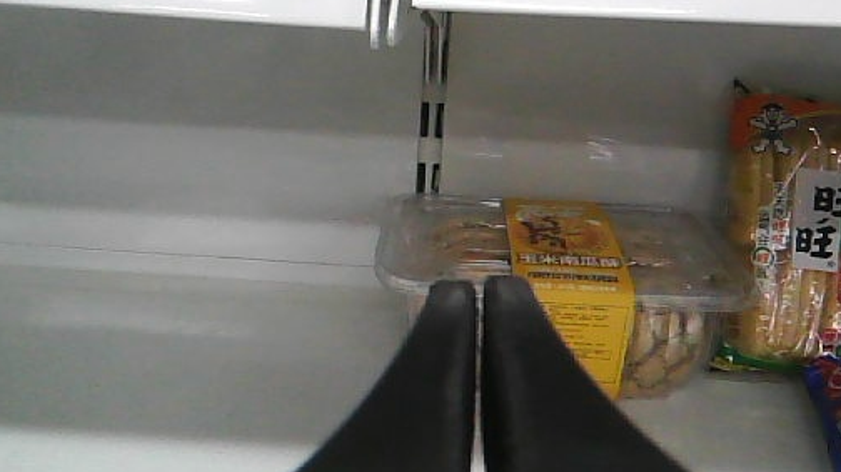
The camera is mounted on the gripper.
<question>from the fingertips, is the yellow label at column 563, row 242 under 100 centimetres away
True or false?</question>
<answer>True</answer>
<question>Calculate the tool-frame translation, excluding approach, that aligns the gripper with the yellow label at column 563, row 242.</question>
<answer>6.1 centimetres to the right; 19.4 centimetres down</answer>
